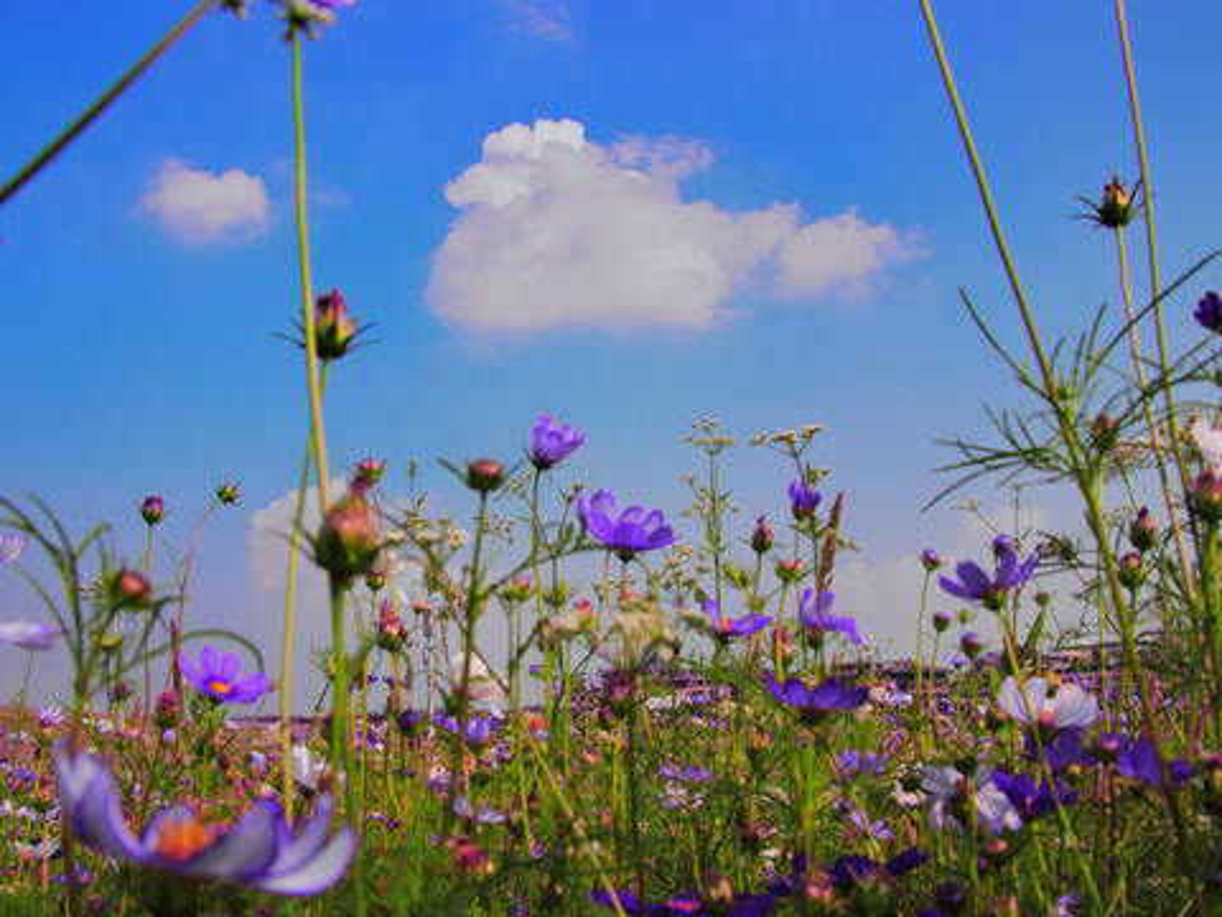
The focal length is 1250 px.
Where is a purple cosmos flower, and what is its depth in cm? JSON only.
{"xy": [197, 844], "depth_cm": 31.8}
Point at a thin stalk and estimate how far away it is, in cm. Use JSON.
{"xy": [304, 278], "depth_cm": 36.9}
